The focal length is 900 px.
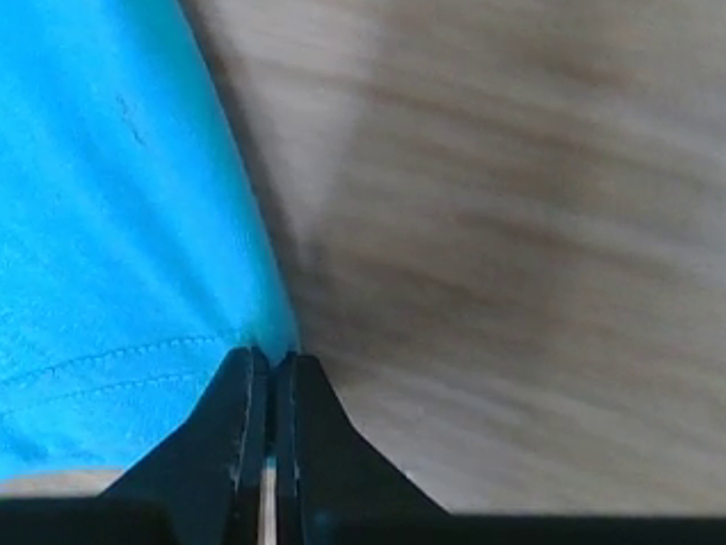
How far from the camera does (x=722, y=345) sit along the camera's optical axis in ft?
0.434

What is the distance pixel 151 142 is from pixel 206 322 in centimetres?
3.3

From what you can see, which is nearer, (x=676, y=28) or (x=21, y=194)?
(x=676, y=28)

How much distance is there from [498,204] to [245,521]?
6.9cm

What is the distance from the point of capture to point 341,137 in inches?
5.31

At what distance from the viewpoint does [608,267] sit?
13.2 cm

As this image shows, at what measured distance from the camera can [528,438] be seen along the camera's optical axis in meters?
0.147

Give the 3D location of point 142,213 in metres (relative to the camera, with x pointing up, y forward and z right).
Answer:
(0.010, 0.147, -0.037)

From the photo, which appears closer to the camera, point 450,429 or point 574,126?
point 574,126

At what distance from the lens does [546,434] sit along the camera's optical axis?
0.146m

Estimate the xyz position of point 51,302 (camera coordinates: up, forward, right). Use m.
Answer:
(-0.005, 0.160, -0.057)

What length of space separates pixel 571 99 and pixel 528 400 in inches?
1.91

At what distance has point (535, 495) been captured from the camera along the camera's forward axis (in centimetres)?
15.1

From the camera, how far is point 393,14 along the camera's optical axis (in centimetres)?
12.6

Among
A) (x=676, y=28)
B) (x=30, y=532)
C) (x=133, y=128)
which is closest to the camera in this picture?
(x=30, y=532)

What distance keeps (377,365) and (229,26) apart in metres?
0.059

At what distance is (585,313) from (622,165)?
0.023m

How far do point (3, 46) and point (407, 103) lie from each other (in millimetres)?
67

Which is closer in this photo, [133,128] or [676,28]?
[676,28]

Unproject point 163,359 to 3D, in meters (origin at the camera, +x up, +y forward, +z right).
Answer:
(-0.016, 0.159, -0.036)

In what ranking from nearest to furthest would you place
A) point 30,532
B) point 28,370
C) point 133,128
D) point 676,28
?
point 30,532
point 676,28
point 133,128
point 28,370

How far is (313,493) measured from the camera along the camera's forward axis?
8.6 centimetres

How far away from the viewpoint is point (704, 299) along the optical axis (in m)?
0.130
